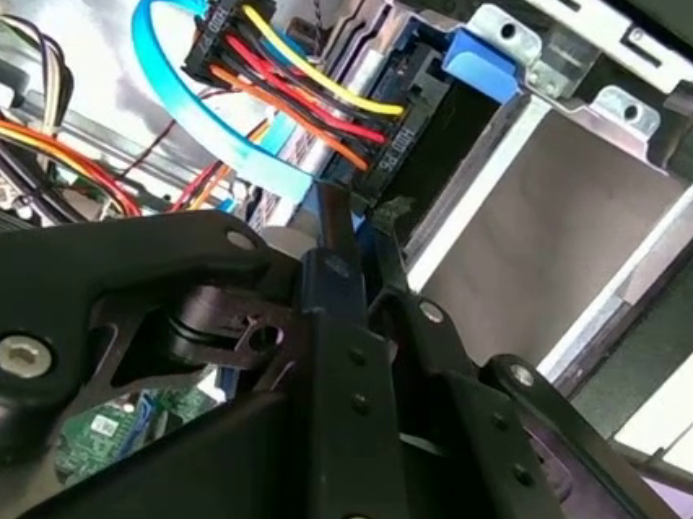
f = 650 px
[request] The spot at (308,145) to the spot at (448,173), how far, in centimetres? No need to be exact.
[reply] Close to 4 centimetres.
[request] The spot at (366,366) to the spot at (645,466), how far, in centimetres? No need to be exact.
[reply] Close to 39 centimetres.
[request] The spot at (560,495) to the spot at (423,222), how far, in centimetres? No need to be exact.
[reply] Close to 8 centimetres.
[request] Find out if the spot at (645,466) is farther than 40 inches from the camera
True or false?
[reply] false
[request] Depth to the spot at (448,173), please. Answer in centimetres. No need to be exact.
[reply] About 16 centimetres from the camera.
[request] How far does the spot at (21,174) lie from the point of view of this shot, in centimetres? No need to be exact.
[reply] Roughly 22 centimetres from the viewpoint.
